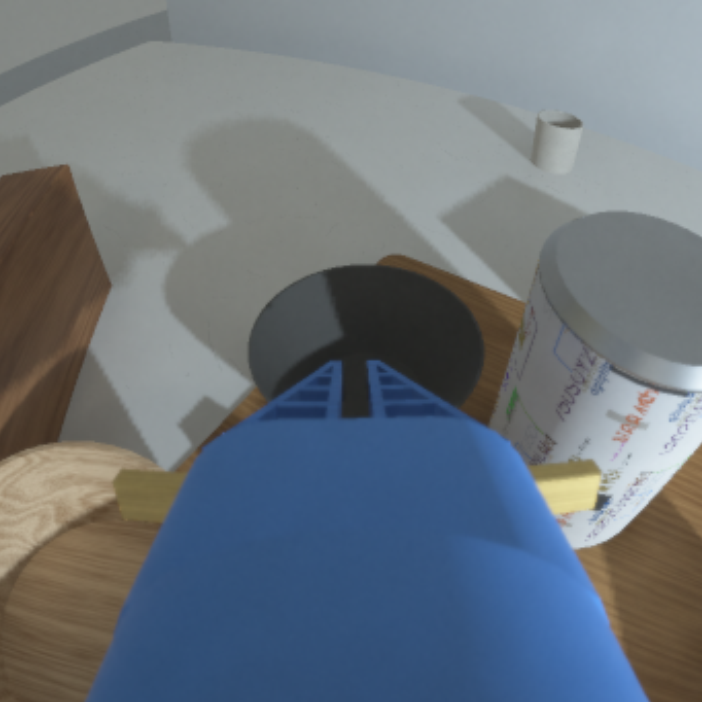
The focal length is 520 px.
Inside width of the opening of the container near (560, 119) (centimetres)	3.6
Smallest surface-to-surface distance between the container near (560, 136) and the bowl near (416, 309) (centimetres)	21.8
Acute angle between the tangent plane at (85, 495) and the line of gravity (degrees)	12
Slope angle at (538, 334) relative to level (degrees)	90
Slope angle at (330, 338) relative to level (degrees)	59
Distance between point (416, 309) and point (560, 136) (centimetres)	22.7
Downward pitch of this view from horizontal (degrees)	49
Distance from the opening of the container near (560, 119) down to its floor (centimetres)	3.9
